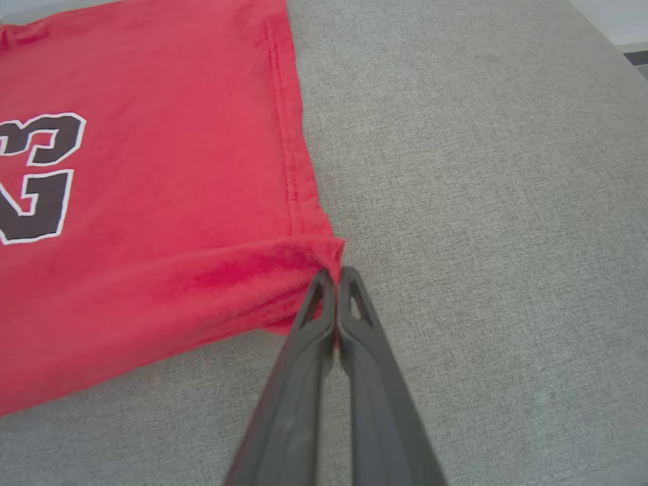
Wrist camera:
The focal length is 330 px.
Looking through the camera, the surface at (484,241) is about 6.7 inches away.
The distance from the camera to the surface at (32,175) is 8.2 inches.
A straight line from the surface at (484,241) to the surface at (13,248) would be 10.0 inches long.
